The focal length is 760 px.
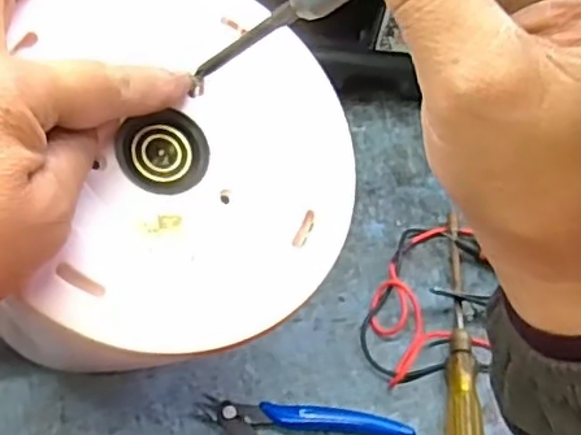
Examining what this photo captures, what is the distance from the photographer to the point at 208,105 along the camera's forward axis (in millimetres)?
315

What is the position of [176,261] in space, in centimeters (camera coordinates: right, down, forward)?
(-4.3, 1.6, 28.1)

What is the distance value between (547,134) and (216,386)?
1.074 feet

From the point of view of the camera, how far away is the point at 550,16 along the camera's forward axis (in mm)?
205

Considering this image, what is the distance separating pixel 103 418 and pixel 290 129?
23.8cm

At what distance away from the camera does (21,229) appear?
224mm

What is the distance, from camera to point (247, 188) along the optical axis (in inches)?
12.19

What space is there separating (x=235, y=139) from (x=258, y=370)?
21.9 cm

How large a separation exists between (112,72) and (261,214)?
82 millimetres

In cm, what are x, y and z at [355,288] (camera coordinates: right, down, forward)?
(4.5, 5.0, 53.6)

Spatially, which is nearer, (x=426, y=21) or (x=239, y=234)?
(x=426, y=21)

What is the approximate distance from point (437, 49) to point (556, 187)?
51 mm

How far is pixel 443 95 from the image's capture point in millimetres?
208

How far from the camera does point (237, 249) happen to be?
0.292 metres

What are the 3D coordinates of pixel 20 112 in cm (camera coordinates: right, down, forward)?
(-8.1, -3.2, 22.5)

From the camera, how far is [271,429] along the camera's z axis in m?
0.462

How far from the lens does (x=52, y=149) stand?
0.247 meters

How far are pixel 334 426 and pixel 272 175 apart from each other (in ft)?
0.690

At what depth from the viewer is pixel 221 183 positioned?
0.307m
